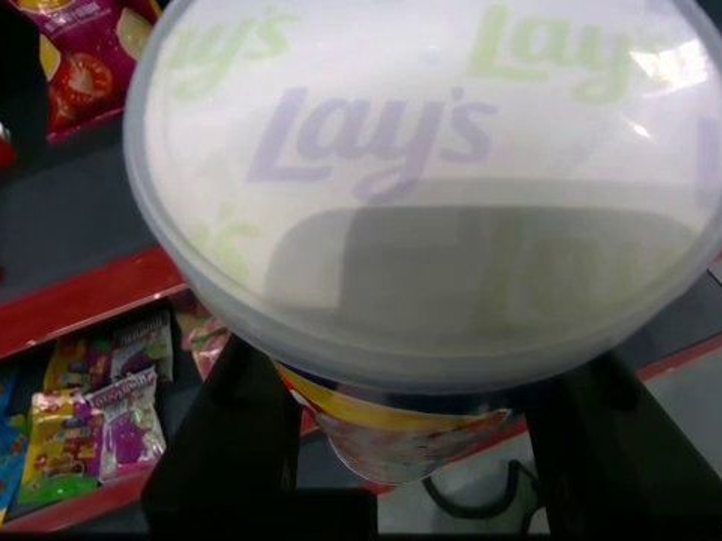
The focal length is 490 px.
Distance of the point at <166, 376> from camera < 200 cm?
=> yes
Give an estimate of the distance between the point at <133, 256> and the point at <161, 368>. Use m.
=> 0.455
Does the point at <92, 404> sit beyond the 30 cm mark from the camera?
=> yes
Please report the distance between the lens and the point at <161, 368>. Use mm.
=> 764
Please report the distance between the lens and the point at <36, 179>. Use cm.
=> 44.8
